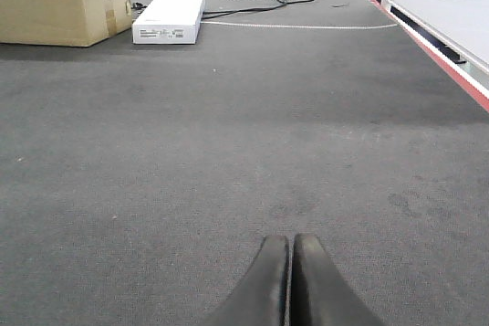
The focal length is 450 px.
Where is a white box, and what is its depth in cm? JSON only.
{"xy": [171, 19], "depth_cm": 107.7}
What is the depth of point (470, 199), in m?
0.466
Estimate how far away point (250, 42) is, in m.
1.097
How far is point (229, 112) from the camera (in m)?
0.672
